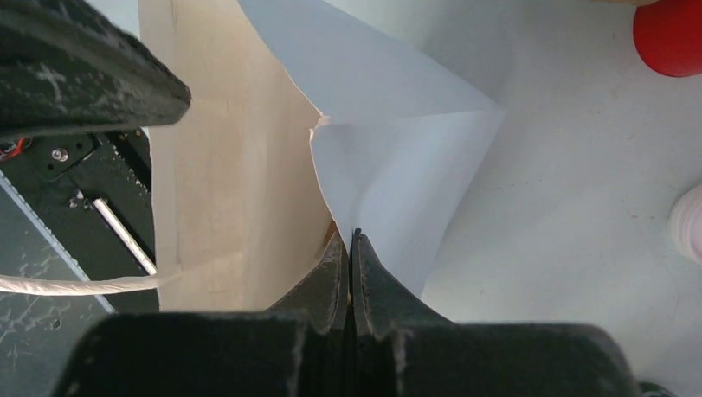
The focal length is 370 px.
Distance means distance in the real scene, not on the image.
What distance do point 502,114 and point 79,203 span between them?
0.463 meters

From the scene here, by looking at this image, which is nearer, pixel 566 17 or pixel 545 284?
pixel 566 17

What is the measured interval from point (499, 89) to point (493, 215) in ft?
0.439

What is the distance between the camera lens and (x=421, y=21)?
1.209ft

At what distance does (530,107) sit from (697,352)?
359mm

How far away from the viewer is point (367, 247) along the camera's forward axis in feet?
0.402

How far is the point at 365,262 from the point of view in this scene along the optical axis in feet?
0.353

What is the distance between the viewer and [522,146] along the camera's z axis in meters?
0.391

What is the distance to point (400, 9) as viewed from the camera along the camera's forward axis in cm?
36.7

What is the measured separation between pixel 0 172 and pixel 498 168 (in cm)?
53.5

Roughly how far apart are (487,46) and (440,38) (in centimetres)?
4.9

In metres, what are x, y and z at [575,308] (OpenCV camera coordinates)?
(0.259, 0.127, 0.426)

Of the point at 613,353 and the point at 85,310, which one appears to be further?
the point at 85,310

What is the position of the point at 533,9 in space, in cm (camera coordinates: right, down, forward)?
(18.2, -18.9, 36.5)

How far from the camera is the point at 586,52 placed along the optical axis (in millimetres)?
372

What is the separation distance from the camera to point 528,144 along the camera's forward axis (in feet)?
1.282

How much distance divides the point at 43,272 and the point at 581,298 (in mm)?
614

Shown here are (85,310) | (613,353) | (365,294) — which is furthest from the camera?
(85,310)

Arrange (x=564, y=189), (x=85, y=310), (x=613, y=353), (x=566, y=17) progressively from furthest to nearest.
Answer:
(x=85, y=310)
(x=564, y=189)
(x=566, y=17)
(x=613, y=353)

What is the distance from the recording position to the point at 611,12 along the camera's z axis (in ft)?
1.195

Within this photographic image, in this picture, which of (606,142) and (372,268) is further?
(606,142)

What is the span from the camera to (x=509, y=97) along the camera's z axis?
381mm

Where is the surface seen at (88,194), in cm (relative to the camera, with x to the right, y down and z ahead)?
(-28.5, -0.5, 40.4)
